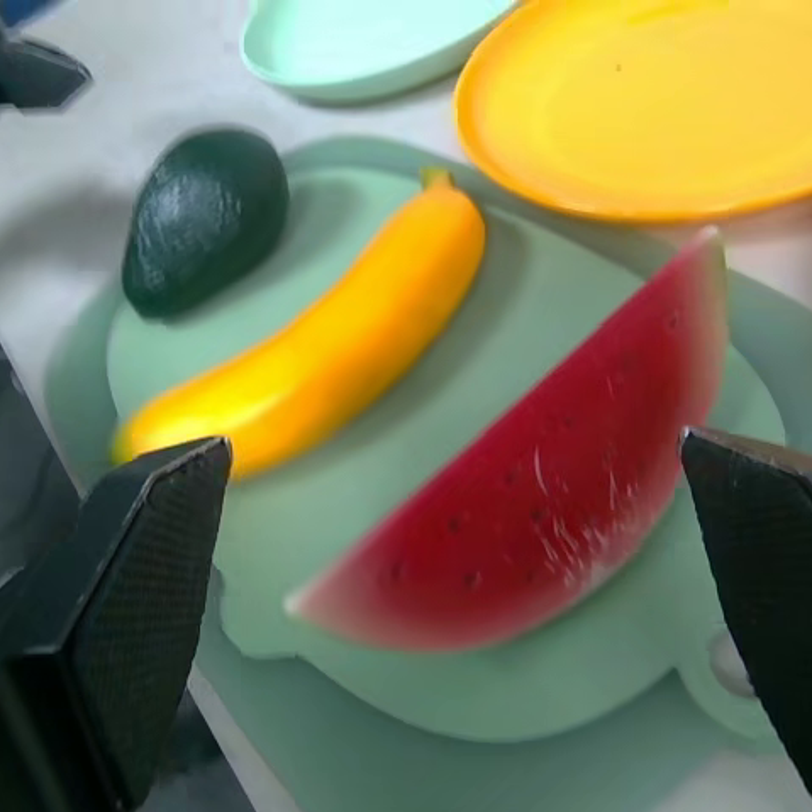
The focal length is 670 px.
Input: If you stood behind the camera looking the way it points, which hand would be on the side of the dark green avocado: left or right?
Output: Left.
Input: If a lamp at the camera lit two equally pale objects, which would get less light, the dark green avocado or the watermelon wedge?
Output: The dark green avocado.
Input: Using a camera frame where z increases straight out from the lens, is the z value of the dark green avocado smaller than that of the watermelon wedge?
Output: No.
Input: In a list sorted by decreasing x-coordinate, would an object exactly at the image centre come before or after the watermelon wedge?
Output: After.
Input: With y measured upward from the image's bottom edge, is the y of the dark green avocado less than the y of the watermelon wedge?
Output: No.
Input: If this photo were printed as a transparency, would the watermelon wedge appear on the right or left when viewed face-up?
Output: Right.
